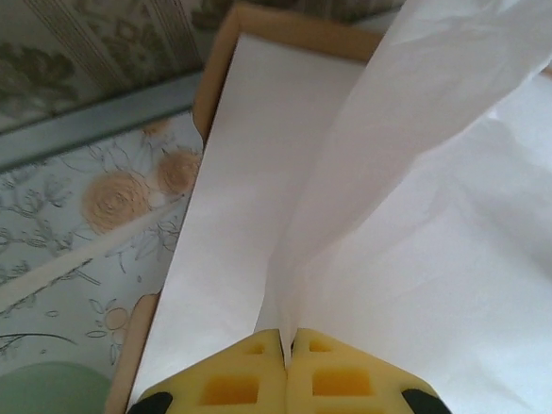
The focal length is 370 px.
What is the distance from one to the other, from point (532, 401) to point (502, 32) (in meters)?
0.183

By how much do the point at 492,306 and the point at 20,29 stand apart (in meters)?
0.261

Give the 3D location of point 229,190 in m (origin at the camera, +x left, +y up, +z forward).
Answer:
(0.022, 0.008, 0.174)

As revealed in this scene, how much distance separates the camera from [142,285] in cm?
20.5

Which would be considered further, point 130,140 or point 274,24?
point 130,140

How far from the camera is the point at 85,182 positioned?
219 mm

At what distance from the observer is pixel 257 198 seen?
6.81 inches

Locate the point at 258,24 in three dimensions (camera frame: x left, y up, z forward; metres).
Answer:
(0.009, 0.092, 0.185)

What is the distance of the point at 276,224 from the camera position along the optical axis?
17.1cm

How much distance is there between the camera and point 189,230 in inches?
6.80

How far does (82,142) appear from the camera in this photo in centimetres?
23.3

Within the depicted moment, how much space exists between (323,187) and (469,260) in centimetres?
7.7

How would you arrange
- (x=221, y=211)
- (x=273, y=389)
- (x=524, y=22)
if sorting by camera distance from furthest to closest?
1. (x=524, y=22)
2. (x=221, y=211)
3. (x=273, y=389)

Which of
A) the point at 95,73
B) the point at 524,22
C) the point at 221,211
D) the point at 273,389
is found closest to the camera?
the point at 273,389

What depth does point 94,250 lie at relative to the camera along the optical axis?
21.0 centimetres

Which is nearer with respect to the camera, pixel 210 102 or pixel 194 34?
pixel 210 102

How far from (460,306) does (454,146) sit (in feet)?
0.255

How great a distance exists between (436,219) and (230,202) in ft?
0.325

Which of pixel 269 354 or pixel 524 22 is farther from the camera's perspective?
pixel 524 22

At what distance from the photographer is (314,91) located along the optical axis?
0.592 feet

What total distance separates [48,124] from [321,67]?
0.596 feet

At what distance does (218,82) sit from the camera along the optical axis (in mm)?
183

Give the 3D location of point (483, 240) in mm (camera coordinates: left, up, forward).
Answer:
(-100, -16, 175)
